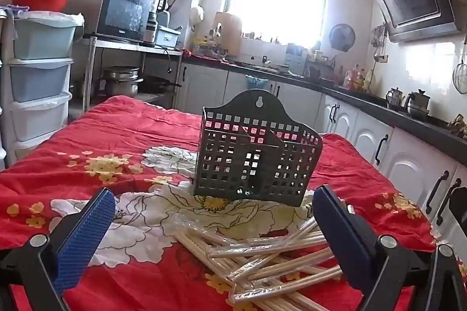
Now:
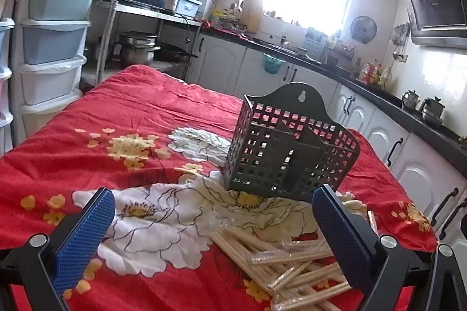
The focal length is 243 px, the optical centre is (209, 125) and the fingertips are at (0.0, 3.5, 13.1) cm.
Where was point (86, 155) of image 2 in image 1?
[66, 173]
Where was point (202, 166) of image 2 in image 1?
[172, 178]
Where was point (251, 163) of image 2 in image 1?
[213, 168]
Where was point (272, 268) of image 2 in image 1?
[234, 261]
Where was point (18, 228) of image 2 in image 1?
[4, 230]
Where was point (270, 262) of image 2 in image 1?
[229, 254]
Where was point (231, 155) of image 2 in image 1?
[197, 164]
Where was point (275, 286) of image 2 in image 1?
[234, 276]
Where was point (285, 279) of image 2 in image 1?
[246, 270]
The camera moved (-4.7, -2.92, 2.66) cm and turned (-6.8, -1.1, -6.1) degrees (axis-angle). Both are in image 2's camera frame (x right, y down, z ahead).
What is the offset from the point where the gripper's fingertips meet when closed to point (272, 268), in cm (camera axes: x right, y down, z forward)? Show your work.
Same point in image 1: (234, 261)
Lens distortion: too large to triangulate
Depth by eye: about 21.1 cm
Right of the camera: about 6.5 cm
Down from the camera: about 14.7 cm
Offset = (right, down, depth) - fingertips = (6.5, 14.7, 21.1) - (0.0, 3.5, 13.1) = (6.5, 11.2, 8.0) cm
Between the fingers? no
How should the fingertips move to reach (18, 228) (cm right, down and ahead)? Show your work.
Same point in image 1: (4, 230)
Lens distortion: large, but it mostly cancels out here
With the camera's turn undone = (4, 230) rotated by (6.8, 1.1, 6.1) degrees = (11, 175)
Parallax in y = 175 - 228 = -53 px
Pixels from centre = 175 - 125 = 50 px
Depth = (focal length * move down - pixels from centre * move ahead) / parallax = (243 * (-2.92) - 50 * 2.66) / (-53) = (-709.56 - 133) / (-53) = -842.56 / (-53) = 15.9 cm
Right of the camera: about -17.9 cm
Down from the camera: about 9.6 cm
Offset = (right, down, depth) - fingertips = (-17.9, 9.6, 15.9) - (0.0, 3.5, 13.1) = (-17.9, 6.1, 2.8) cm
Between the fingers? no
